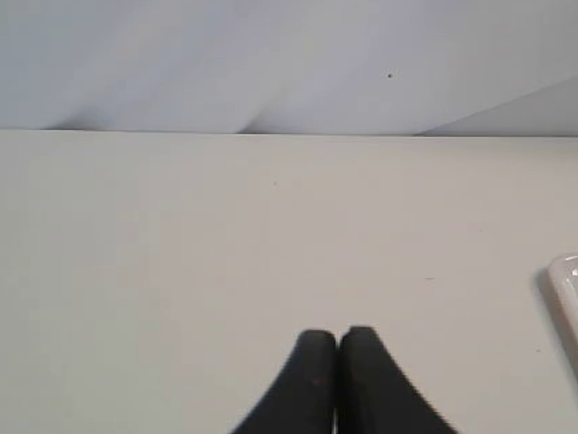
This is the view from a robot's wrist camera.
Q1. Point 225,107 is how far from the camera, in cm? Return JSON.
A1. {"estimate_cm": 73.1}

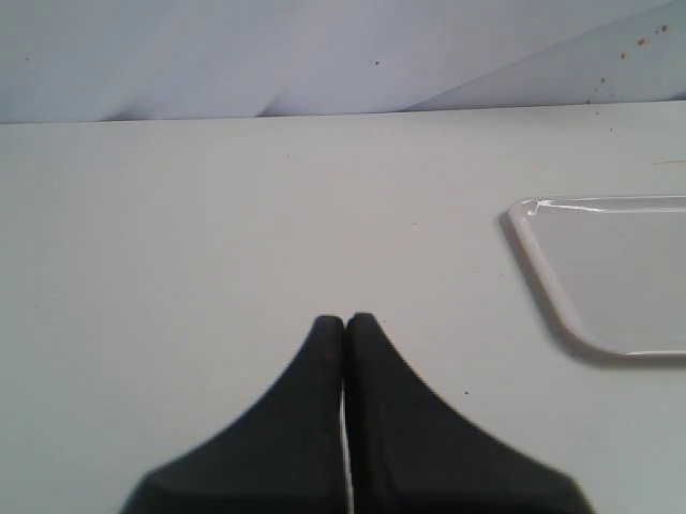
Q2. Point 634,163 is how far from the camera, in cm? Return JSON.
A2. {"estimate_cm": 57.2}

